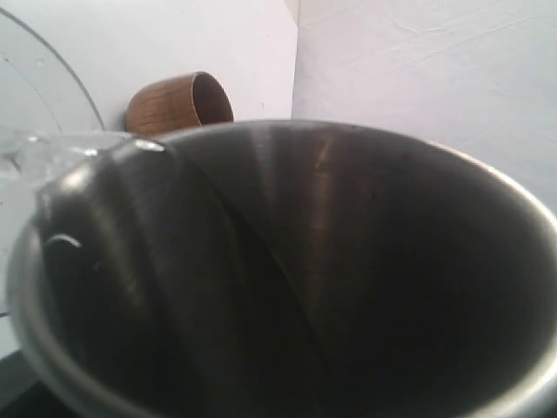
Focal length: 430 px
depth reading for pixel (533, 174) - 0.64 m
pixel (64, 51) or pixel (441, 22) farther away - pixel (441, 22)
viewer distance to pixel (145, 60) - 0.45 m
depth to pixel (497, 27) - 0.81 m
